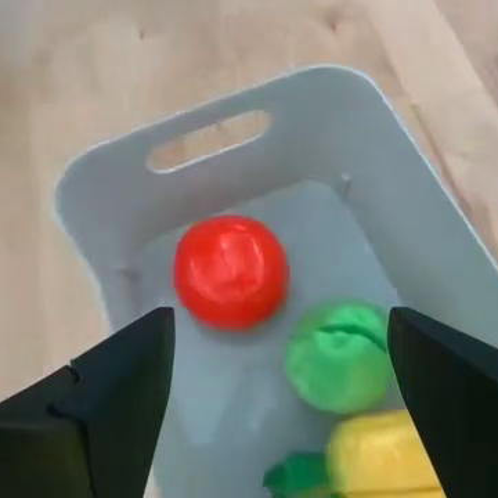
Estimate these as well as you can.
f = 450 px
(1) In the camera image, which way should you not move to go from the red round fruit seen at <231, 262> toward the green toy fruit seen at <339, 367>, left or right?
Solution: left
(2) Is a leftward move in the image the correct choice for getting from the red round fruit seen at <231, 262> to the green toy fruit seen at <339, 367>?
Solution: no
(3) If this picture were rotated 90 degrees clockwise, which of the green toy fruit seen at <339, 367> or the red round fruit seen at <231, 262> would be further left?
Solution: the green toy fruit
